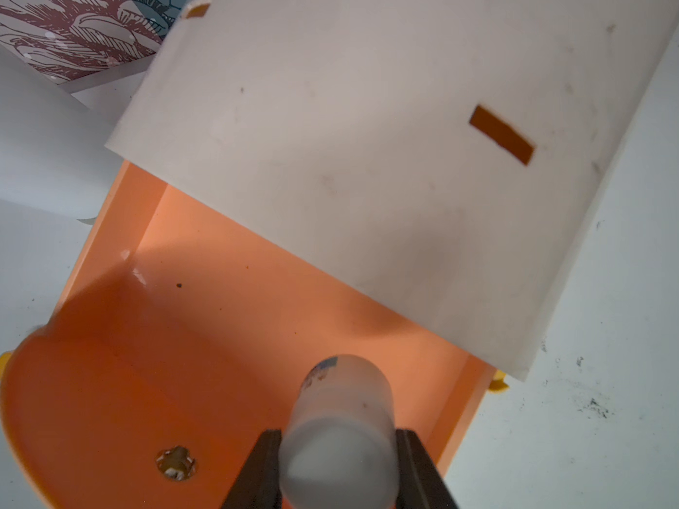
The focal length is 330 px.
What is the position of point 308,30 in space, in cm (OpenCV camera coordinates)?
(-0.9, -6.2, 9.8)

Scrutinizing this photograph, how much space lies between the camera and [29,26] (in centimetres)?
40.8

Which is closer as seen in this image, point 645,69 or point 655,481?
point 645,69

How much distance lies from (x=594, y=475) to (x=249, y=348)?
31.8 centimetres

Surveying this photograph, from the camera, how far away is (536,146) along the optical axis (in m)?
0.099

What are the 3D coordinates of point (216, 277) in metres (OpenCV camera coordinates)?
(-0.066, 0.012, 0.176)

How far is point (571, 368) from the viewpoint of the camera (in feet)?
0.970

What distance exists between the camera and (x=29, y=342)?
0.152 metres

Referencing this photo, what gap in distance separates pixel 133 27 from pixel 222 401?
0.475 meters

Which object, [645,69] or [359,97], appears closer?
[359,97]

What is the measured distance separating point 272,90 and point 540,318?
0.113 m

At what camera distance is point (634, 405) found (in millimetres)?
283

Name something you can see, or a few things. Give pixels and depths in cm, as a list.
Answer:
- pulled-out peach drawer [170,355]: 17.6 cm

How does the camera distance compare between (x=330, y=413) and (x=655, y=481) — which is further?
(x=655, y=481)

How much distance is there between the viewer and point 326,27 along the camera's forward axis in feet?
0.319

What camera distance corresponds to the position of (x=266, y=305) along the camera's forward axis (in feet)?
0.554

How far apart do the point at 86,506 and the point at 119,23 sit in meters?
0.512

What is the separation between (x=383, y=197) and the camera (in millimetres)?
90
